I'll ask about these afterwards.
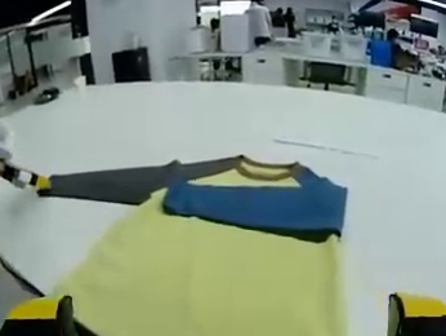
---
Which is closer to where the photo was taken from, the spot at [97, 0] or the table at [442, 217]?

Going with the table at [442, 217].

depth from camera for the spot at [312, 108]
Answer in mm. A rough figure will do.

I'd estimate 920 millimeters.

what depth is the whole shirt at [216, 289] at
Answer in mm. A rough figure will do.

313 millimeters from the camera.

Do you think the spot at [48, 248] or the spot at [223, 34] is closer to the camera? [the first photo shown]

The spot at [48, 248] is nearer.

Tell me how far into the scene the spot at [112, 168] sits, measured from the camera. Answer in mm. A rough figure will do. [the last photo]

Depth: 604 millimeters.

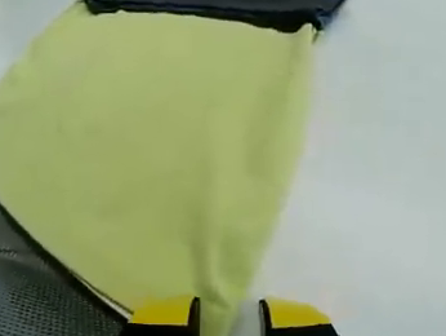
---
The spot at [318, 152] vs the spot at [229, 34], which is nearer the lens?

The spot at [318, 152] is the nearer one.

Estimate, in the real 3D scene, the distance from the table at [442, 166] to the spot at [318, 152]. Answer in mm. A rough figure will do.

Around 90 millimeters.

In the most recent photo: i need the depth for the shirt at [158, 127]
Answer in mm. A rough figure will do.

I'd say 174 millimeters.

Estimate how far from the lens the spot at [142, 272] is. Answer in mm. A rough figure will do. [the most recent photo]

It's about 128 millimeters away.

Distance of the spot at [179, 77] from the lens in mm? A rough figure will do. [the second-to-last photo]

3241 millimeters.

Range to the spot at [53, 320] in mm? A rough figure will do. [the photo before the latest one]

Maybe 71 millimeters.

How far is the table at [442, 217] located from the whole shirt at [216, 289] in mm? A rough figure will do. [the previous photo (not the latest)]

Somewhere around 423 millimeters.

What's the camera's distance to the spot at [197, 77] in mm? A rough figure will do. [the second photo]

196 millimeters.

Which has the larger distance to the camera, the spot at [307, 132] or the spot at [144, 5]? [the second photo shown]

the spot at [144, 5]

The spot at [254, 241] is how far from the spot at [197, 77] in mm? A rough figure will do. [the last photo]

approx 127 millimeters

